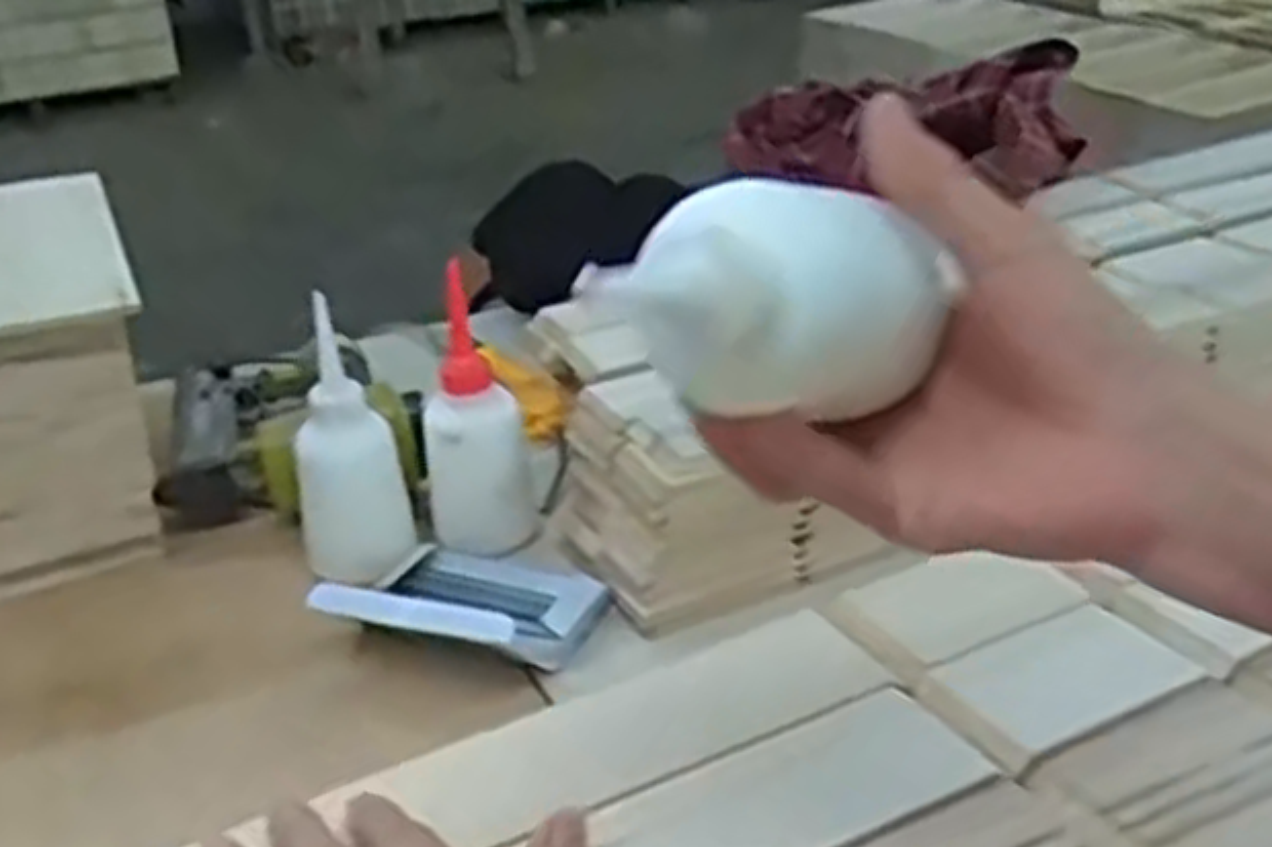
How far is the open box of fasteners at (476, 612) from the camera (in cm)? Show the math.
Endpoints: (314, 584), (576, 651)
Actual size ≈ 14.4 cm
Size in pixels = √((576 - 314)² + (651 - 584)²) = 270 px
Focal length ≈ 1420 px
Distance from the camera = focal length · actual size / size in pixels = 1420 · 14.4 / 270 = 75.7 cm
